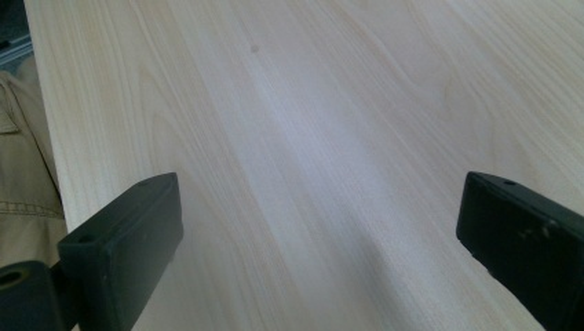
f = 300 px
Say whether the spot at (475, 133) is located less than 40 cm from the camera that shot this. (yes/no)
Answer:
Yes
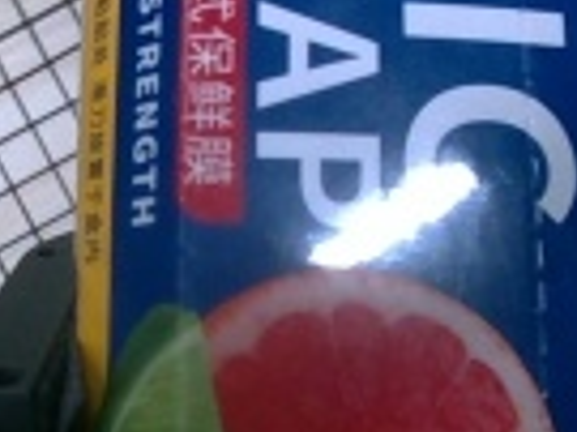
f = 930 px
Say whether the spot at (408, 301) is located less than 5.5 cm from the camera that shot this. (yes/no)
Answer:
No
